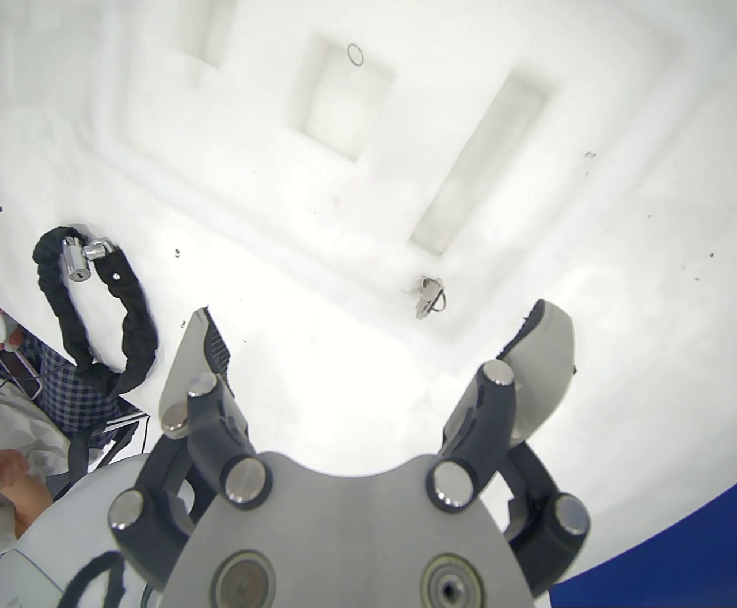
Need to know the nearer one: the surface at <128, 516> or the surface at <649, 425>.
the surface at <128, 516>
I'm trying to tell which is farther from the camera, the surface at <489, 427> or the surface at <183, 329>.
the surface at <183, 329>
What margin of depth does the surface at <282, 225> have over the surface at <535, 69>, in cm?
about 6.6 centimetres
